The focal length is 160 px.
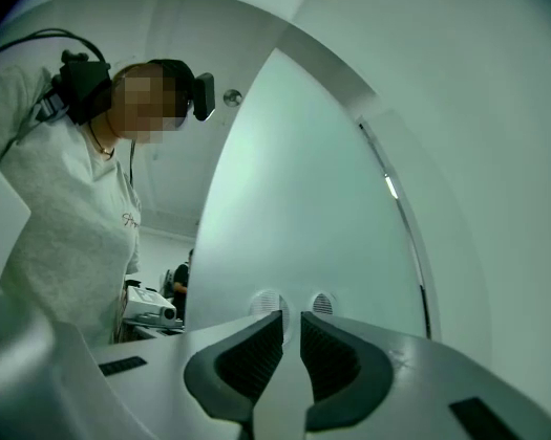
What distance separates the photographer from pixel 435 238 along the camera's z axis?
0.48m

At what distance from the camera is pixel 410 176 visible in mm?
643

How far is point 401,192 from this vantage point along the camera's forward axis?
0.68 m

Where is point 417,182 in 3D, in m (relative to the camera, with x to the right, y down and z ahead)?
(0.695, -0.199, 0.608)

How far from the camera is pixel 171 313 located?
223 mm

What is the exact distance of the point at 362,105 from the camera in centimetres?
106.2

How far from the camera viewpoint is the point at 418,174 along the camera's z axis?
60.6 centimetres

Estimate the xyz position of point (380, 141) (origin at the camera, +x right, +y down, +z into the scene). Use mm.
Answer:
(672, -525, 860)

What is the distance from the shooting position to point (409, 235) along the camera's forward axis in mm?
602

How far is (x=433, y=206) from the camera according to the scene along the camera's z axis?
0.52m

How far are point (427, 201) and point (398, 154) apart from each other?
346mm

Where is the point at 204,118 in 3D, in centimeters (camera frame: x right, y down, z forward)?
(-16.8, -23.7, 32.7)

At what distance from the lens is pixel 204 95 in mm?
285
